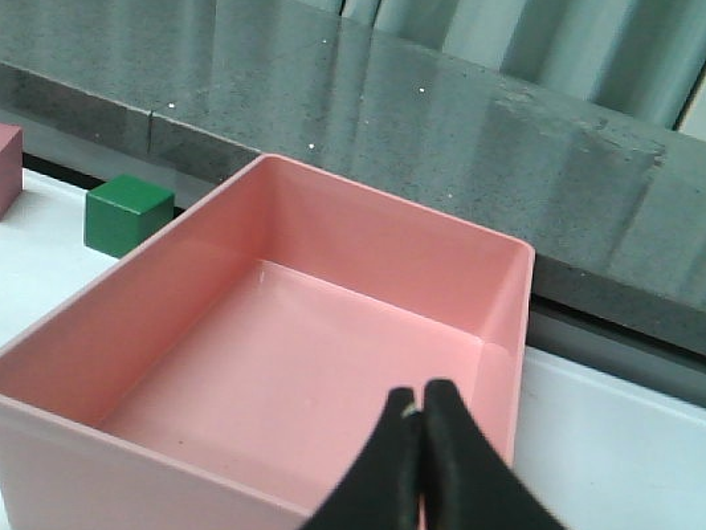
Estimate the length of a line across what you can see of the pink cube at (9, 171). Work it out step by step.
Real size ≈ 6.6 cm
Endpoints: (9, 126), (9, 206)
Size in the image = 206 - 126 = 80 px
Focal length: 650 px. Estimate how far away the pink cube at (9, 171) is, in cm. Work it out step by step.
Distance from the camera = focal length · real size / size in the image = 650 · 6.6 / 80 = 53.6 cm
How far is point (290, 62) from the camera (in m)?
0.81
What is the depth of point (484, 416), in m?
0.42
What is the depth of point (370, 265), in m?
0.56
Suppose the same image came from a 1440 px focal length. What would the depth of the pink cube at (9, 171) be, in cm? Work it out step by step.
Distance from the camera = focal length · real size / size in the image = 1440 · 6.6 / 80 = 118.8 cm
